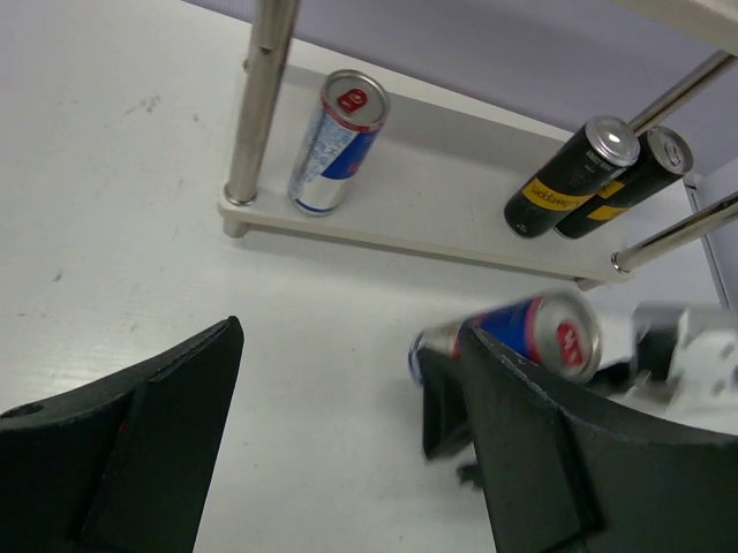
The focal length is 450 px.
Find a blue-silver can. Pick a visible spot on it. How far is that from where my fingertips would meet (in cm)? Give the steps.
Where the fingertips would meet: at (349, 333), depth ~ 14.9 cm
Blue-silver can: at (352, 110), depth ~ 32.5 cm
Ahead = object depth - fingertip depth = 32.5 - 14.9 = 17.6 cm
Right of the fingertips ~ -0.5 cm
Down from the fingertips ~ -14.0 cm
Straight-line distance = sqrt(ahead**2 + right**2 + down**2) = sqrt(17.6**2 + (-0.5)**2 + (-14.0)**2) = 22.5 cm
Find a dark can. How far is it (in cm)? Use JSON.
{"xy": [603, 149], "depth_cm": 39.4}
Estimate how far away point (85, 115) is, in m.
0.46
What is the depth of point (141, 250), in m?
0.43
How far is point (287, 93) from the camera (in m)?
0.48
